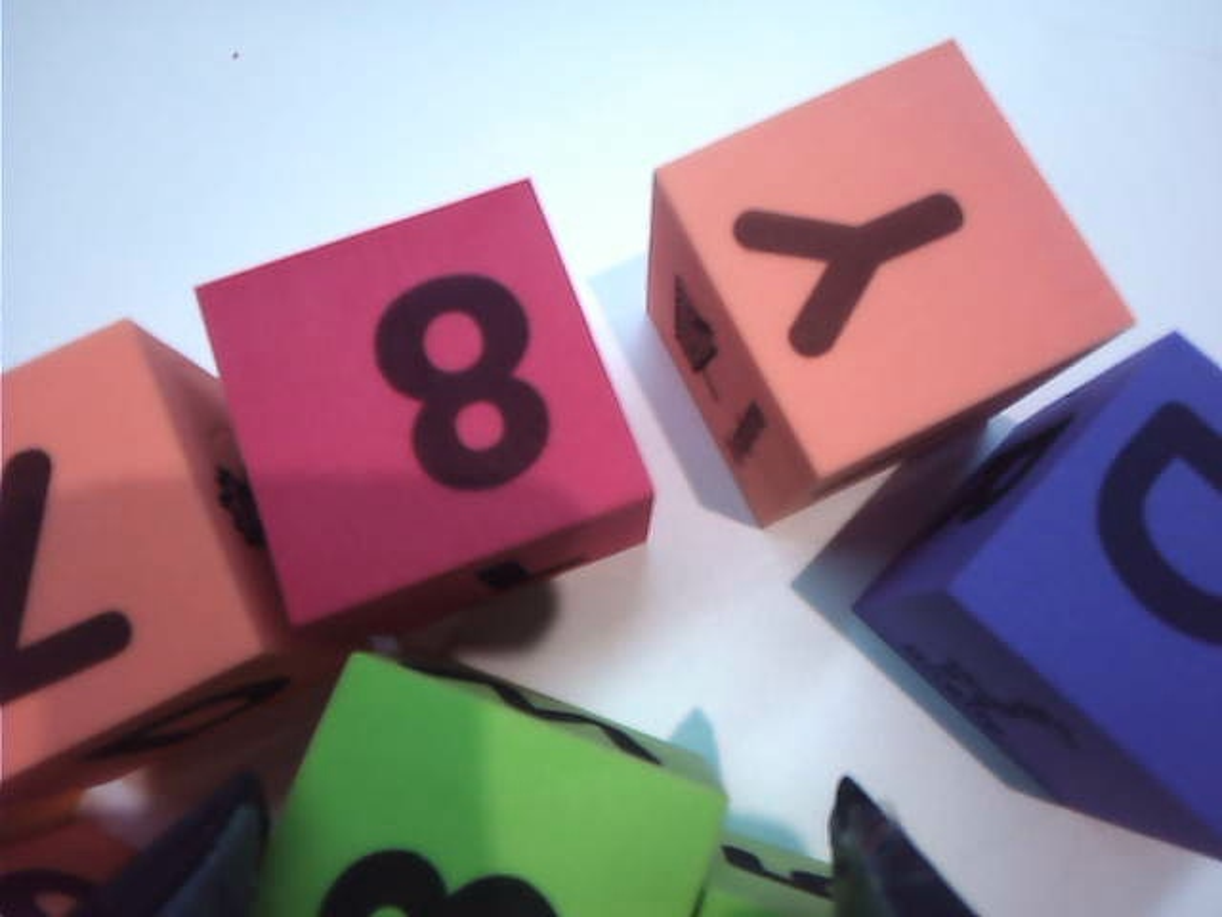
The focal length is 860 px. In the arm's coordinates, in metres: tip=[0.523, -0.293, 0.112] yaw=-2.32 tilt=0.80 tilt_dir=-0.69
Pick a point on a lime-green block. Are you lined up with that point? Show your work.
Lime-green block: pixel (501, 805)
Going straight down, the gripper lands at: (555, 799)
Gap right in the picture ~ -0.006 m
Gap up in the picture ~ 0.000 m
Picture right, in the arm's axes = (cos(yaw), sin(yaw)) = (cos(-2.32), sin(-2.32)) = (-0.681, -0.732)
Picture up, in the arm's axes = (-sin(yaw), cos(yaw)) = (0.732, -0.681)
Move = gap right * picture right + gap up * picture up = -0.006 * (-0.681, -0.732) + 0.000 * (0.732, -0.681) = (0.004, 0.004) m
Goal = tip + move = (0.523, -0.293) + (0.004, 0.004) = (0.527, -0.289) m
Length of the move = sqrt(0.004**2 + 0.004**2) = 0.006 m
Lined up (within 0.02 m)? 0.006 < 0.02, so yes
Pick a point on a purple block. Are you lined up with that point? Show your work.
Purple block: pixel (1070, 575)
Going straight down, the gripper lands at: (555, 799)
Gap right in the picture ~ 0.065 m
Gap up in the picture ~ 0.029 m
Picture right, in the arm's axes = (cos(yaw), sin(yaw)) = (cos(-2.32), sin(-2.32)) = (-0.681, -0.732)
Picture up, in the arm's axes = (-sin(yaw), cos(yaw)) = (0.732, -0.681)
Move = gap right * picture right + gap up * picture up = 0.065 * (-0.681, -0.732) + 0.029 * (0.732, -0.681) = (-0.023, -0.067) m
Goal = tip + move = (0.523, -0.293) + (-0.023, -0.067) = (0.500, -0.360) m
Length of the move = sqrt((-0.023)**2 + (-0.067)**2) = 0.071 m
Lined up (within 0.02 m)? 0.071 >= 0.02, so no
